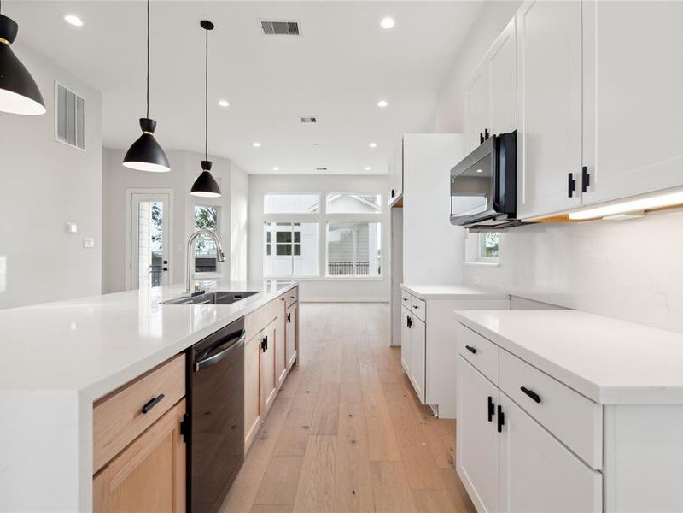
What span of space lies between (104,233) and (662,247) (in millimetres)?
8195

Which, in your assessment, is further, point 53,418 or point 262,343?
point 262,343

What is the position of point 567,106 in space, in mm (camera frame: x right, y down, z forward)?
(836, -554, 1227)

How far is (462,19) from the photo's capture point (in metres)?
2.86

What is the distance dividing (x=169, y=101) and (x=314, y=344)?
150 inches

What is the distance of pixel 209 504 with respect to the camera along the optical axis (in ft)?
4.38

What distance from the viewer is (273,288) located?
284 centimetres

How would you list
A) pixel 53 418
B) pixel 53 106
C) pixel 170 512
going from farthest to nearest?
pixel 53 106
pixel 170 512
pixel 53 418

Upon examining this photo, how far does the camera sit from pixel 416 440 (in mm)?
2136

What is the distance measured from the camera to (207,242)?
757cm

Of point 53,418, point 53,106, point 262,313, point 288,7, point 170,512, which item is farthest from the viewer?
point 53,106

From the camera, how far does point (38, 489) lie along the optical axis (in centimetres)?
69

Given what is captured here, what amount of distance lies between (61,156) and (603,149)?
469cm

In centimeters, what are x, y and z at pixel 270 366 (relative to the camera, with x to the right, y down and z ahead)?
(-51, 78, 242)

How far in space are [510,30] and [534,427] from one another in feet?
5.91

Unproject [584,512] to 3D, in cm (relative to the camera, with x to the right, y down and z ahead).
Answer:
(57, 60, 77)

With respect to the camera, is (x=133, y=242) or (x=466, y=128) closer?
(x=466, y=128)

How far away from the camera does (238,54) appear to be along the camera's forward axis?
3458 millimetres

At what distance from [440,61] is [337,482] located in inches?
149

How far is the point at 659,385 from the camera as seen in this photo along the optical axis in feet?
2.33

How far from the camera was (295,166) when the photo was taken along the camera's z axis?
7737 mm

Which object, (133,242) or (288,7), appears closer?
(288,7)

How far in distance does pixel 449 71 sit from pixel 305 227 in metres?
5.57
